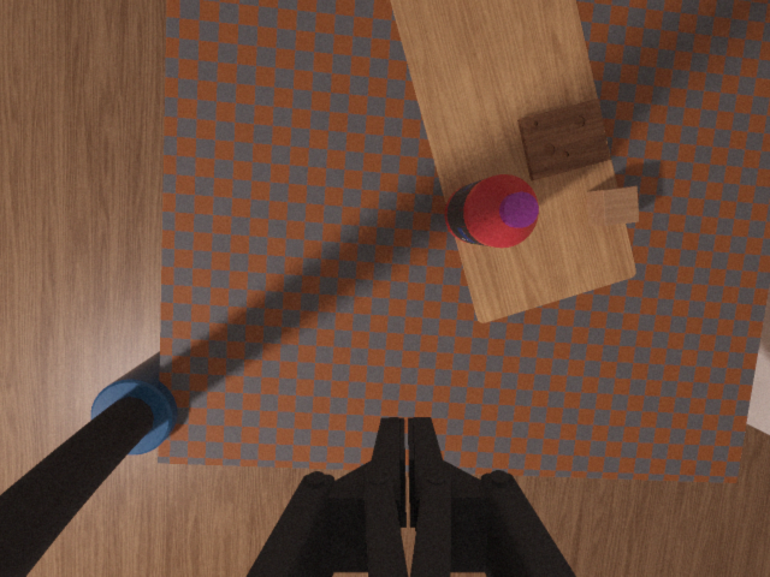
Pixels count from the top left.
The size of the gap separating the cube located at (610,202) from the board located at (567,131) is 2.9 cm.
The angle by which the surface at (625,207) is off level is 0°.
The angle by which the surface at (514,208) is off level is 0°.
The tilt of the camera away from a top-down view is 8°.
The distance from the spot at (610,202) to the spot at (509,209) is 19.7 cm.
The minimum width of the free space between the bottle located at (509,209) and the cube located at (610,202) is 10.2 cm.
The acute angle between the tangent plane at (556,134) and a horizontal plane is 0°.
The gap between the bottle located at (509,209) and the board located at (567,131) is 4.2 cm.
